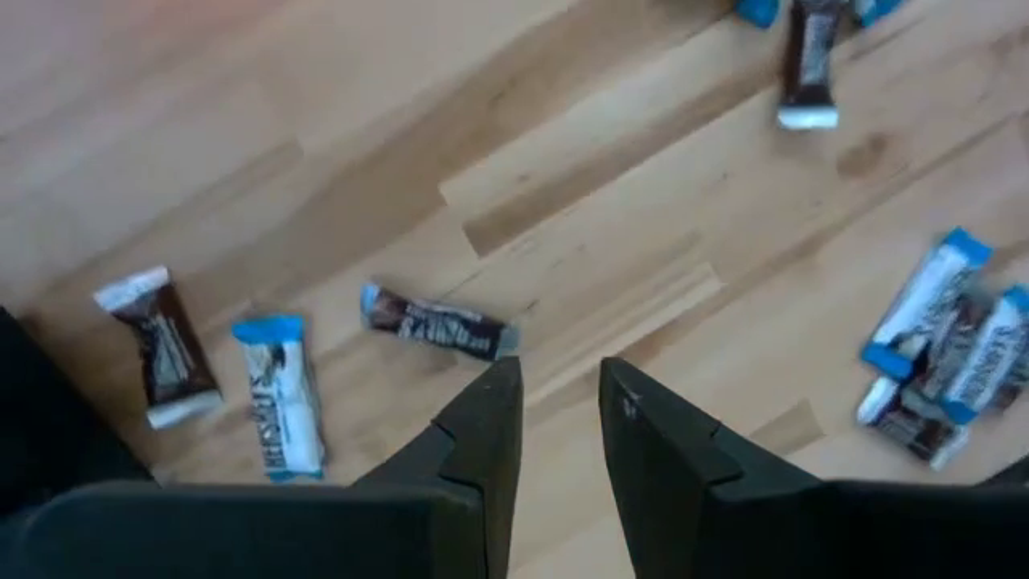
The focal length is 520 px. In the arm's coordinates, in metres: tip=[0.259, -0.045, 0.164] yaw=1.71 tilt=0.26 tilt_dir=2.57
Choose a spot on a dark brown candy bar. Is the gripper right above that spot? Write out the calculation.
Dark brown candy bar: pixel (137, 298)
Going straight down, the gripper lands at: (483, 280)
Error right in the image ~ -0.168 m
Error up in the image ~ -0.003 m
Image right, in the arm's axes = (cos(yaw), sin(yaw)) = (cos(1.71), sin(1.71)) = (-0.139, 0.990)
Image up, in the arm's axes = (-sin(yaw), cos(yaw)) = (-0.990, -0.139)
Move = error right * image right + error up * image up = -0.168 * (-0.139, 0.990) + (-0.003) * (-0.990, -0.139) = (0.026, -0.166) m
Goal = tip + move = (0.259, -0.045) + (0.026, -0.166) = (0.285, -0.211) m
Distance to move = sqrt(0.026**2 + (-0.166)**2) = 0.168 m
Lined up (within 0.02 m)? 0.168 >= 0.02, so no
